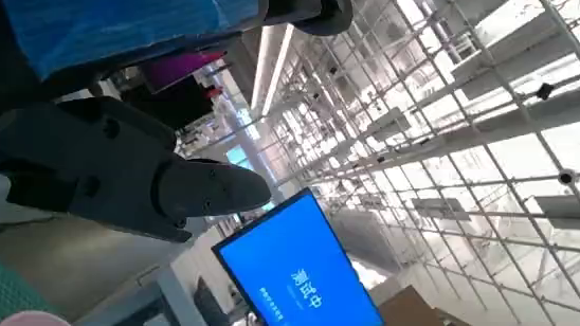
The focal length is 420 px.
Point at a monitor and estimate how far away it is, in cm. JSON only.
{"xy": [287, 263], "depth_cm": 113.5}
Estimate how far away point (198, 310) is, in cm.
102.2
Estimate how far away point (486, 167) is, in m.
4.026
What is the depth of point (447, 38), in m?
3.602
